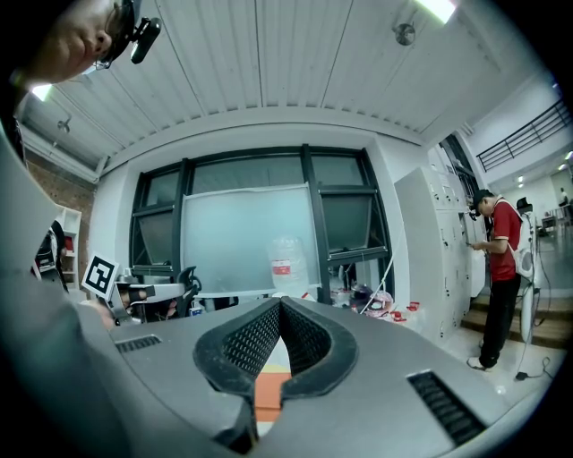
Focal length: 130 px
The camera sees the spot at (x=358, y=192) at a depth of 1.6 m.
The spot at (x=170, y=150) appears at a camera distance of 1.3 m.
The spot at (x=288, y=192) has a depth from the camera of 1.6 m.
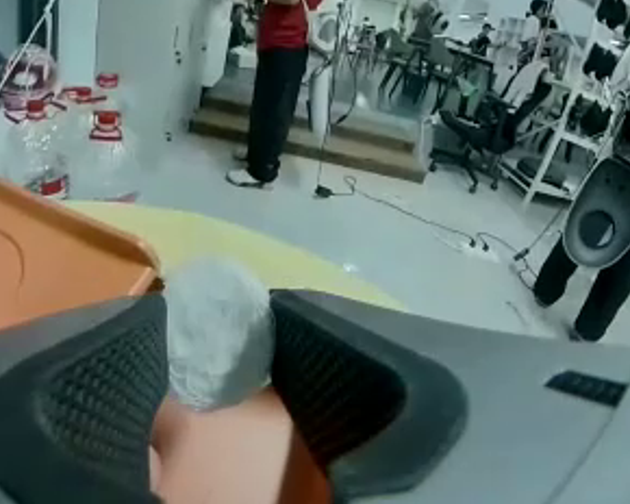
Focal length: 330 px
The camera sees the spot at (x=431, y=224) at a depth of 2.1 m.
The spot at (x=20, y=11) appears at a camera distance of 0.9 m.
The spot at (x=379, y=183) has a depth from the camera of 2.3 m.
